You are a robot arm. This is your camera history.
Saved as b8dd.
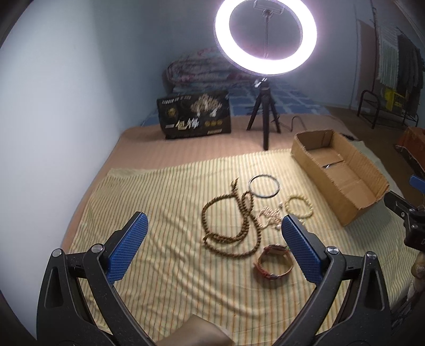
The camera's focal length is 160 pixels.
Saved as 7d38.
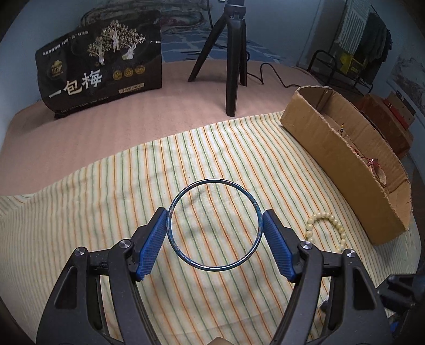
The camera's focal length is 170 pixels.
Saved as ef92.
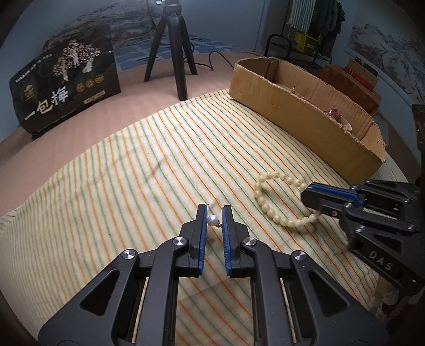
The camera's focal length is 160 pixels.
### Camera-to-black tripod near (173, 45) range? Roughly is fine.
Its depth is about 21 cm.

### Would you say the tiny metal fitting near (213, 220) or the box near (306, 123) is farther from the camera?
The box lies farther out.

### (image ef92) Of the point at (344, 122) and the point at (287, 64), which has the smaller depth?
That would be the point at (344, 122).

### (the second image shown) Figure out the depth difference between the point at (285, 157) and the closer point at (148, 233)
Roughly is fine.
The point at (285, 157) is 11 cm farther back.

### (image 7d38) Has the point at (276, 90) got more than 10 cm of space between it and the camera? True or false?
True

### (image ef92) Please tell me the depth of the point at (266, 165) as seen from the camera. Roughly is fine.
Somewhere near 18 cm.

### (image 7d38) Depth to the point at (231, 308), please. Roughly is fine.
Somewhere near 10 cm.

